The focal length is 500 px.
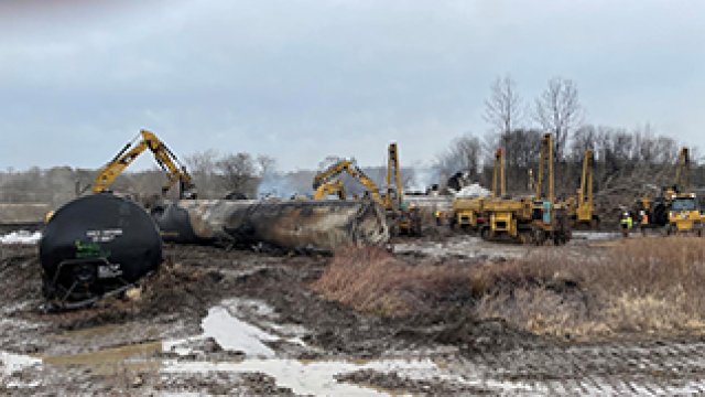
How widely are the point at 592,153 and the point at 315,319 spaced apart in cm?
2551

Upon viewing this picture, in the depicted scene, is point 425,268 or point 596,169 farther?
point 596,169

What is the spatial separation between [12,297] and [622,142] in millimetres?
60565

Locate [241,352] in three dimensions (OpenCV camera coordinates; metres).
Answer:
(-1.28, 1.78, 5.84)

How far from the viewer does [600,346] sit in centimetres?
584

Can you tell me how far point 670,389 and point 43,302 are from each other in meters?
8.70

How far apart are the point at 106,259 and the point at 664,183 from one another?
39.1 m

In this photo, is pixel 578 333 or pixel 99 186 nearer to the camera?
pixel 578 333

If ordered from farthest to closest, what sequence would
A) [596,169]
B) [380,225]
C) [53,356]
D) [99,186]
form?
[596,169]
[99,186]
[380,225]
[53,356]

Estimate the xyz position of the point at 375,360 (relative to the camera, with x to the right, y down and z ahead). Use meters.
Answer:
(0.25, 1.76, 5.50)

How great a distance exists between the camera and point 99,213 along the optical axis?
26.3 ft

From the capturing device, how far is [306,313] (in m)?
7.50

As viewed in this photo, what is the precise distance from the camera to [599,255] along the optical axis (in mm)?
12180

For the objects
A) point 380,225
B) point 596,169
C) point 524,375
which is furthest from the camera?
point 596,169

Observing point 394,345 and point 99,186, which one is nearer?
point 394,345

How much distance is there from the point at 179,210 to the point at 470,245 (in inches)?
407

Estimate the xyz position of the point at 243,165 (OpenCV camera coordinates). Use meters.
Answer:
(-13.50, -4.04, 62.75)

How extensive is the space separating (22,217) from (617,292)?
4064cm

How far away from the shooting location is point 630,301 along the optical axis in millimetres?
7477

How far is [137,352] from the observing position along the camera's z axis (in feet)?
19.5

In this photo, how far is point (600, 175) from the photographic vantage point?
40.8 meters

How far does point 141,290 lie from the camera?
8.26 metres

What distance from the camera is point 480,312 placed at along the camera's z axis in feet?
23.9
